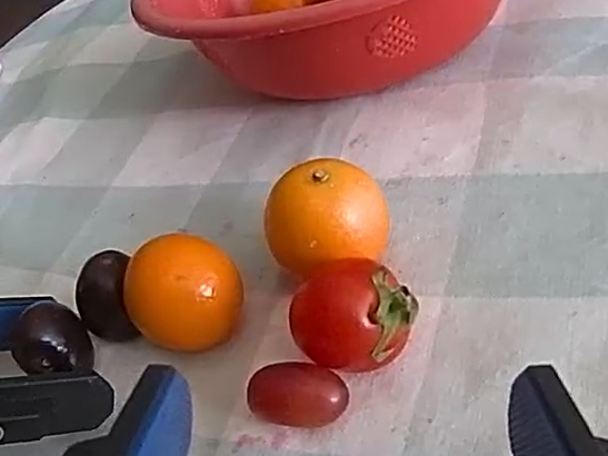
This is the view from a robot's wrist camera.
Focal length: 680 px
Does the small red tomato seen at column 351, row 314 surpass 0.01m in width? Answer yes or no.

Yes.

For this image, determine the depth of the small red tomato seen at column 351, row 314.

About 0.171m.

